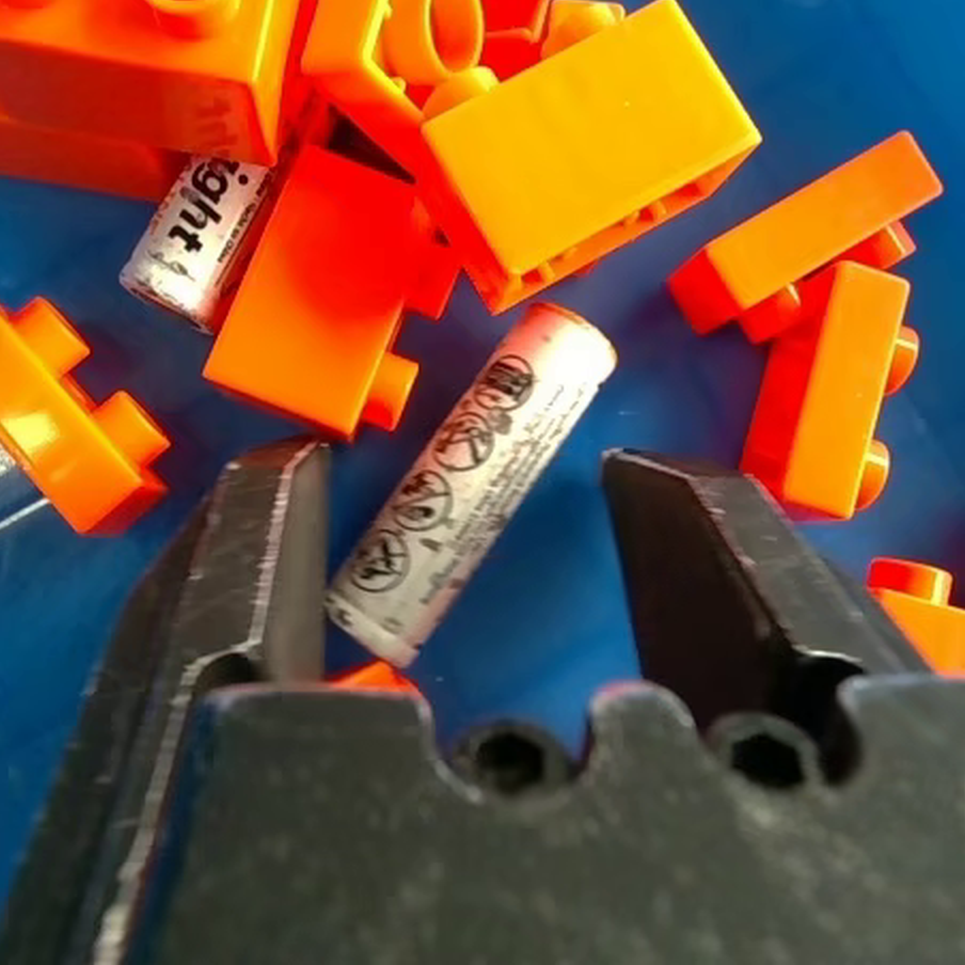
Width across the slim silver battery, please. Give it in inches.
0.5 inches
Next: overall length of the slim silver battery. Give it in inches.
1.9 inches
Camera distance of the slim silver battery in inches?
4.0 inches
